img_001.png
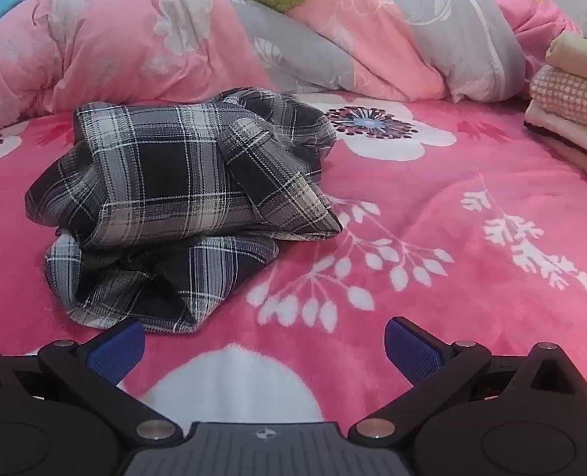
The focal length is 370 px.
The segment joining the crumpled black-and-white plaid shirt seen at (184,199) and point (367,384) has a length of 6 in.
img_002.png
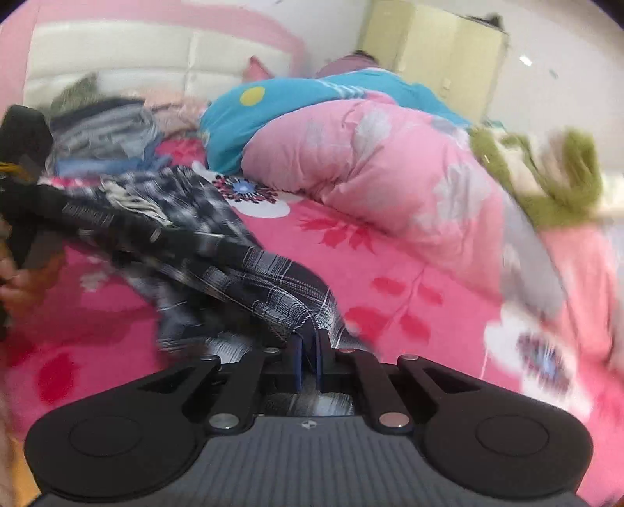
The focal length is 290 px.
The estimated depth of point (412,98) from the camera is 33 in.
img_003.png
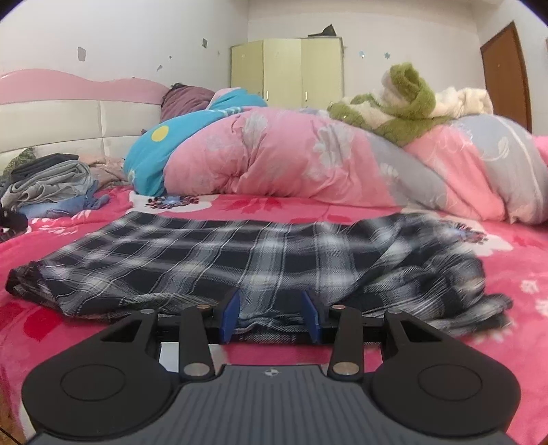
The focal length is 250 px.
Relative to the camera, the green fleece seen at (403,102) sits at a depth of 17 in.
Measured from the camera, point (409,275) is 7 in away.
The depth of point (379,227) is 10 in.
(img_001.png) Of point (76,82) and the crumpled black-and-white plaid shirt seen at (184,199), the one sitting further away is point (76,82).
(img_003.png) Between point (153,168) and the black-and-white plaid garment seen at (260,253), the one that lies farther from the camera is point (153,168).
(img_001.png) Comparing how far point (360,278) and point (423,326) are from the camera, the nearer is point (423,326).
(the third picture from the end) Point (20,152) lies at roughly 16 in from the camera.
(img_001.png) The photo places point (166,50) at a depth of 19 in.
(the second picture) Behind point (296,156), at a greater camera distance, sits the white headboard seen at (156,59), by 10 in.
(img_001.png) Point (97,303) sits 7 in from the camera.
